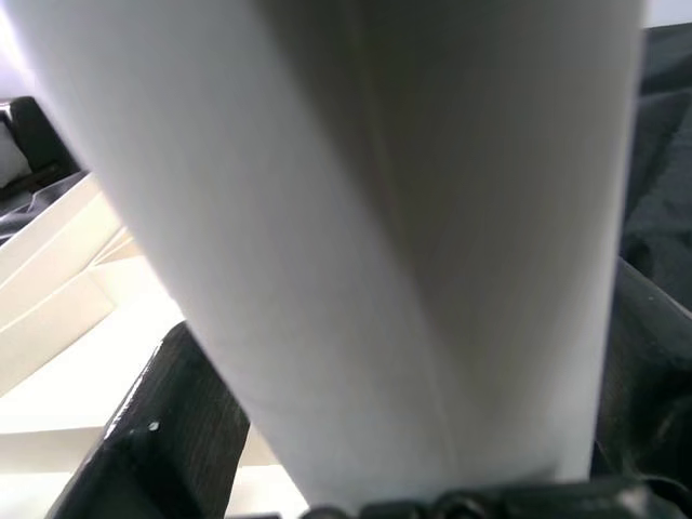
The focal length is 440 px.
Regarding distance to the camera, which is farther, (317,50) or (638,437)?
(638,437)

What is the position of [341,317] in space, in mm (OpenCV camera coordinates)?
(-1, 8, 53)

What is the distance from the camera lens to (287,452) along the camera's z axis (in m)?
0.07

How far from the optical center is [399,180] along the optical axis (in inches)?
1.78

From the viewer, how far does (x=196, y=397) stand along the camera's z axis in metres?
0.07

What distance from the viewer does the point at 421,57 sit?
4.1 centimetres

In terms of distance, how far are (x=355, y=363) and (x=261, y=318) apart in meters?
0.01

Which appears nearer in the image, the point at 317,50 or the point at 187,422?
the point at 317,50

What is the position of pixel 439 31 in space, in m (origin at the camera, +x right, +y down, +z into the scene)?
(0.008, -0.020, 0.040)

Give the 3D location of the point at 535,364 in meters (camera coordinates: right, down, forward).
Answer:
(0.025, 0.015, 0.058)

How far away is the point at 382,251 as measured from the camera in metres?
0.05

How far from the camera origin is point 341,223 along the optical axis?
48 mm

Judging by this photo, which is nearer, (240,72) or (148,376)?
(240,72)

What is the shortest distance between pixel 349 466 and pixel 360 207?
38mm

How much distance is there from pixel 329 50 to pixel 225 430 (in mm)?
59

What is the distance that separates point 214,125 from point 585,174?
1.69 inches

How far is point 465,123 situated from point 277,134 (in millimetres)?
19

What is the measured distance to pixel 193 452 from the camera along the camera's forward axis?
0.207 ft

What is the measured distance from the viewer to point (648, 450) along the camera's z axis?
61 millimetres

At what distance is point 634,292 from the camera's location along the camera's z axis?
0.06 m
